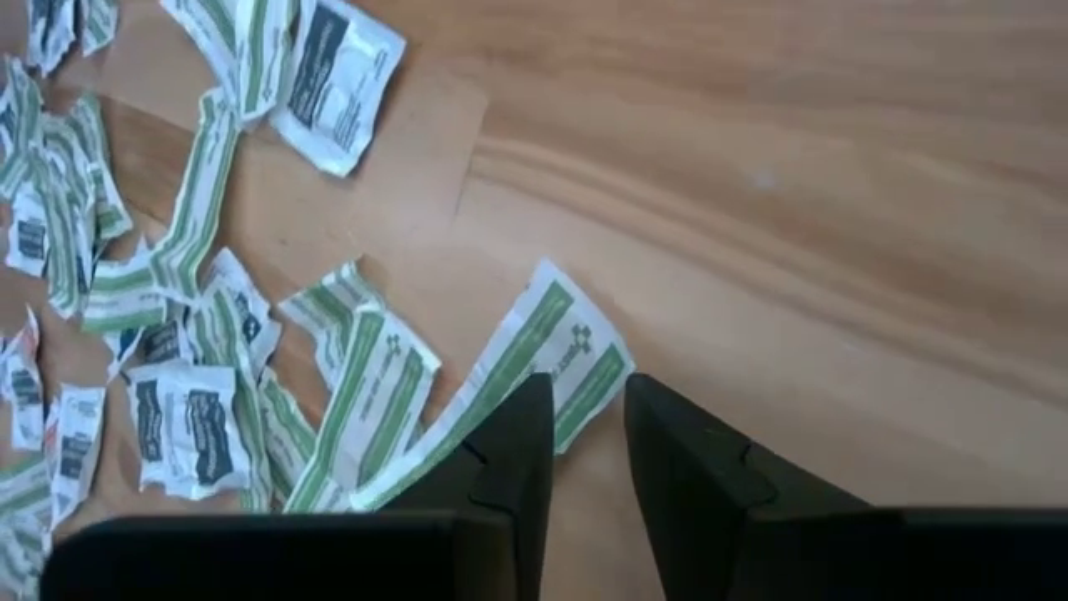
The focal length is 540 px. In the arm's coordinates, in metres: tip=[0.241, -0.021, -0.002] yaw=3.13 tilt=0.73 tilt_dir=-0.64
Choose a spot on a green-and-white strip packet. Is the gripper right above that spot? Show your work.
Green-and-white strip packet: at (376, 406)
Spot straight below the gripper: (604, 391)
Error right in the picture ≈ -0.069 m
Error up in the picture ≈ -0.009 m
Picture right, in the arm's axes = (cos(yaw), sin(yaw)) = (cos(3.13), sin(3.13)) = (-1.000, 0.012)
Picture up, in the arm's axes = (-sin(yaw), cos(yaw)) = (-0.012, -1.000)
Move = error right × picture right + error up × picture up = -0.069 × (-1.000, 0.012) + (-0.009) × (-0.012, -1.000) = (0.069, 0.008) m
Goal = tip + move = (0.241, -0.021) + (0.069, 0.008) = (0.310, -0.013) m
Distance to move = √(0.069² + 0.008²) = 0.069 m
Lined up (within 0.02 m)? 0.069 ≥ 0.02, so no
